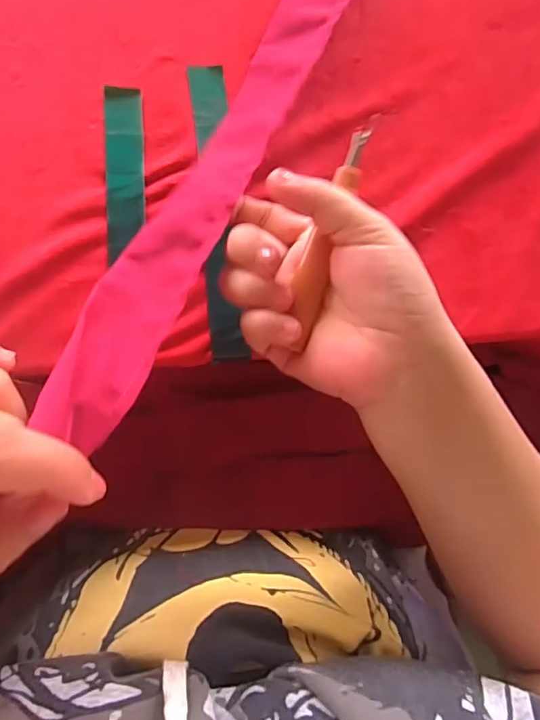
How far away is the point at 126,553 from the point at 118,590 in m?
0.03

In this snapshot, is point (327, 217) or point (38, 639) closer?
point (327, 217)

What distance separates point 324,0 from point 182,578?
356 millimetres

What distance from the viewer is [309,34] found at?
0.30 meters

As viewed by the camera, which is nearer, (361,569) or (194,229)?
(194,229)

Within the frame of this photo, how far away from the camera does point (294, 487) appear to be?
374mm

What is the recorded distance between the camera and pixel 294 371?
25.8cm

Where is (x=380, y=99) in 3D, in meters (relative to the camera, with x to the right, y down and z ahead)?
(0.068, -0.166, 0.323)

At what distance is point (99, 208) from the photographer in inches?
11.12

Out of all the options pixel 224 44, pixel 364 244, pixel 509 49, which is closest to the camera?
pixel 364 244

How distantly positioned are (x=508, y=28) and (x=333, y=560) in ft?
1.20

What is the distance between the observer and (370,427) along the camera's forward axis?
0.838ft

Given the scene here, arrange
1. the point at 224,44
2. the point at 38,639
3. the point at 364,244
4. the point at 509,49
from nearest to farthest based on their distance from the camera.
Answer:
1. the point at 364,244
2. the point at 38,639
3. the point at 224,44
4. the point at 509,49

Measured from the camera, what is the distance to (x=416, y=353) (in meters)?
0.23

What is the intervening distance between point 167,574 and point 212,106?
0.28m

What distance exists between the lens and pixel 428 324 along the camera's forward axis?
0.23m

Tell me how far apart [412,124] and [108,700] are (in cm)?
34.3

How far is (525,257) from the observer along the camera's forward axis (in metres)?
0.33

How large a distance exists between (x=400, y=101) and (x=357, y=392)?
20.2 centimetres

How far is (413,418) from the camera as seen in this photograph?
239 mm

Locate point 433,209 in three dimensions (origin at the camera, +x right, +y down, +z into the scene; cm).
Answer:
(9.8, -9.5, 32.5)

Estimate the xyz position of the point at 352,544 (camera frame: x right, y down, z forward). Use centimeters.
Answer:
(4.8, 11.3, 34.5)

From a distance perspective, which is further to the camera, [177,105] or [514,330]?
[514,330]
